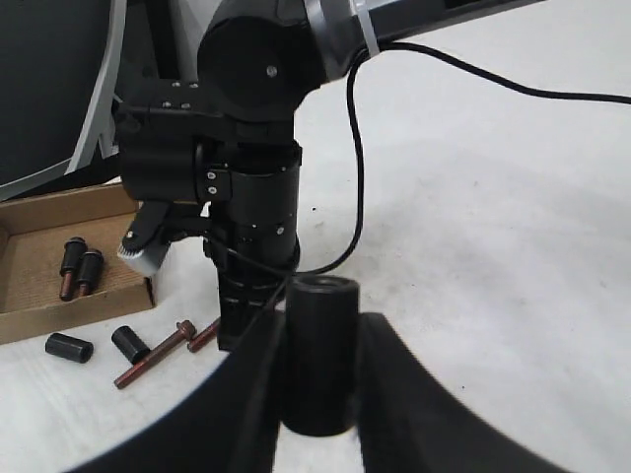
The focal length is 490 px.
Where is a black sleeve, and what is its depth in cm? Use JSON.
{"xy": [318, 330], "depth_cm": 10.8}
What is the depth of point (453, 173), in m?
0.619
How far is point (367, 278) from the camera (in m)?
0.482
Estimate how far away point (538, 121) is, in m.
0.720
